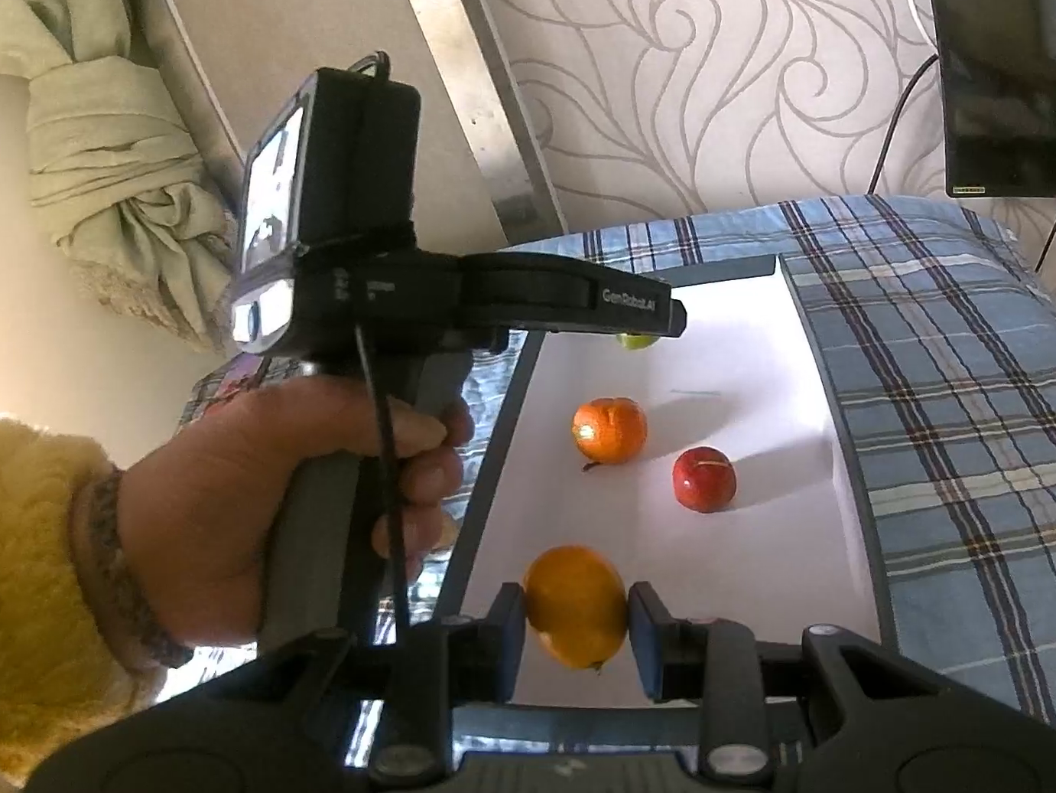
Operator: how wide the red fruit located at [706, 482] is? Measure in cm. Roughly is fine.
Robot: 3 cm, roughly.
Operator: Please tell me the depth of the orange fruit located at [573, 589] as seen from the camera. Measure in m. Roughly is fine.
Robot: Roughly 0.13 m from the viewpoint.
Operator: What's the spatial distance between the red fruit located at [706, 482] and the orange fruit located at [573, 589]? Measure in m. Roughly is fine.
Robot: I'd say 0.14 m.
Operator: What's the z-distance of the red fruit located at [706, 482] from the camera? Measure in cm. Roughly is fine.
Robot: It's 25 cm away.
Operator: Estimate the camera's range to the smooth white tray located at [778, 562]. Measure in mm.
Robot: I'd estimate 236 mm.
